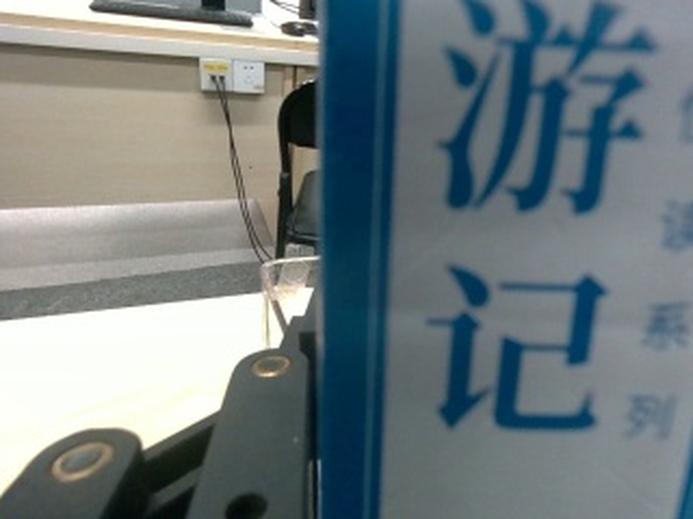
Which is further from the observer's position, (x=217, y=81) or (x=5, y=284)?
(x=5, y=284)

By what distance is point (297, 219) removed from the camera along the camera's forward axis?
1.105m

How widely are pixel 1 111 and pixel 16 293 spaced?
0.548m

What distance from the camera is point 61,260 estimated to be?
1475 mm

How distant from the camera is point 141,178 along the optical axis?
1403 millimetres

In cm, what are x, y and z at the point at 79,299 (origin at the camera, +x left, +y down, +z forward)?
(79.2, 12.0, 147.2)

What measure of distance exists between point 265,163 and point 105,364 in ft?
3.866

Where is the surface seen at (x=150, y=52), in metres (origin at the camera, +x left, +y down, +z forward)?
(0.493, -0.526, 1.236)

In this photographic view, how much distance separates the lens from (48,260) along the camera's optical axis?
1.465m

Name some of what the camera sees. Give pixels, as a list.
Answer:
- clear organizer [282, 286]

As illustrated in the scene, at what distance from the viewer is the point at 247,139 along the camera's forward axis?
142.5 centimetres

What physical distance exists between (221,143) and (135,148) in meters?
0.230

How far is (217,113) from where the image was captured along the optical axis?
1.366 m

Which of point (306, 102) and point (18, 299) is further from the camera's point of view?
point (18, 299)

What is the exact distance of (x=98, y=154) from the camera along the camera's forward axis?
1334 millimetres

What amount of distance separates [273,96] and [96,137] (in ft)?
1.588

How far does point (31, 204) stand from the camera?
1354 mm

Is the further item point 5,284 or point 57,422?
point 5,284
